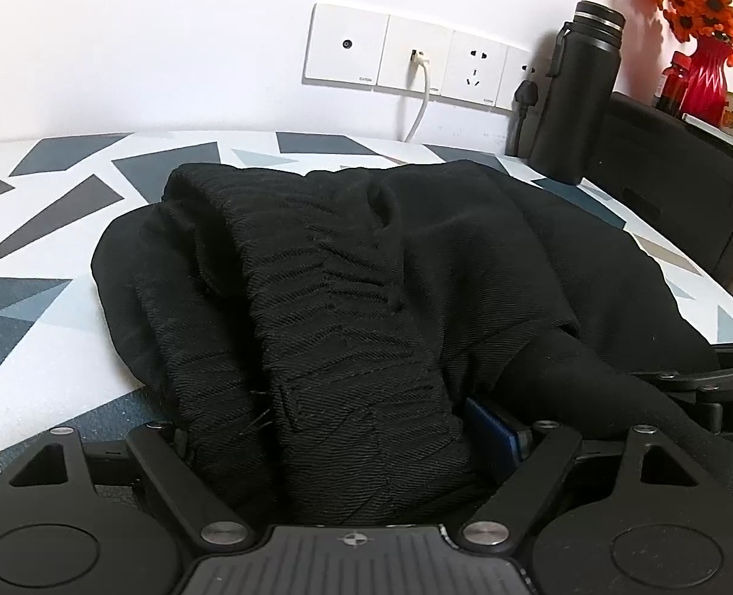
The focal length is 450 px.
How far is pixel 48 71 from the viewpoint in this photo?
344 mm

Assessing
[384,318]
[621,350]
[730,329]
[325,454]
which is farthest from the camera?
[730,329]

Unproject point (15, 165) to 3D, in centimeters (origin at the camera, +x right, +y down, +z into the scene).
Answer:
(-33.2, -12.6, 31.2)

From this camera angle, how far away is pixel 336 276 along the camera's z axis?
0.12m

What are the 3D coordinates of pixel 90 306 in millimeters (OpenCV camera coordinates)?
(-141, 5, 197)

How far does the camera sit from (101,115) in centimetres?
39.9

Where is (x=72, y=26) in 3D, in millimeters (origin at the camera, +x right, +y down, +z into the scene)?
(-308, -287, 327)

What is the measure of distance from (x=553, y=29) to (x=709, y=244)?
1.177ft

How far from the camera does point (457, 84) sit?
51.6 centimetres

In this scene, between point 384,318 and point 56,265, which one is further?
point 56,265

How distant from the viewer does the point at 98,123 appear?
40.4cm

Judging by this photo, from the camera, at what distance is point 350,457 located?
10.1cm

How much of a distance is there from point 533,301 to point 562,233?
0.07 meters

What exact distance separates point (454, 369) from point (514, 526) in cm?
7.6

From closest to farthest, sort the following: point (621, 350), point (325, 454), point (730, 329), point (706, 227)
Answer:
1. point (325, 454)
2. point (621, 350)
3. point (730, 329)
4. point (706, 227)

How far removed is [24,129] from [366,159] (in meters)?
0.40

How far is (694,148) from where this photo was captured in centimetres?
43.4

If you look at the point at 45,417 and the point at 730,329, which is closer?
the point at 45,417

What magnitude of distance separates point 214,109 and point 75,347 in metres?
0.36

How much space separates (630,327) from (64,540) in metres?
0.21

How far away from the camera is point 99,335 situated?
18.3cm

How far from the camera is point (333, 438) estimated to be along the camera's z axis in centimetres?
10.1
